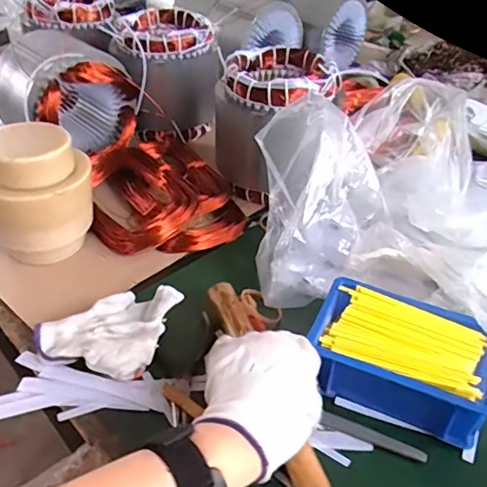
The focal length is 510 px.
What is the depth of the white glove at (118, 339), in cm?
45.9
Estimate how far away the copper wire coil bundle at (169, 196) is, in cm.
64.7
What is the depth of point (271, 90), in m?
0.574
